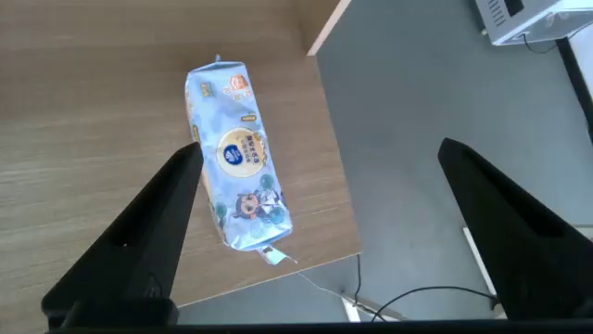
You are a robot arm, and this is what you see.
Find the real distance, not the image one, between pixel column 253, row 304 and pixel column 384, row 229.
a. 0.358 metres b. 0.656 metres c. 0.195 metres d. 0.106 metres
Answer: b. 0.656 metres
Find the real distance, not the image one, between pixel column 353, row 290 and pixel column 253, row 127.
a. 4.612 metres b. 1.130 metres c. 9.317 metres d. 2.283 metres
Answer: b. 1.130 metres
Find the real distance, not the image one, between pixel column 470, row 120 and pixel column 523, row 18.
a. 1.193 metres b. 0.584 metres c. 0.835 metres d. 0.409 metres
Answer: b. 0.584 metres
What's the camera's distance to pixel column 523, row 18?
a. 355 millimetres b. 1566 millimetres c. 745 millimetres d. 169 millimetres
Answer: b. 1566 millimetres
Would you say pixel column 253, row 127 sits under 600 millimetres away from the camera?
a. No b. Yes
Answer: b. Yes
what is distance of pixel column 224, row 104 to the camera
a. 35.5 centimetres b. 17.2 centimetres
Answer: a. 35.5 centimetres
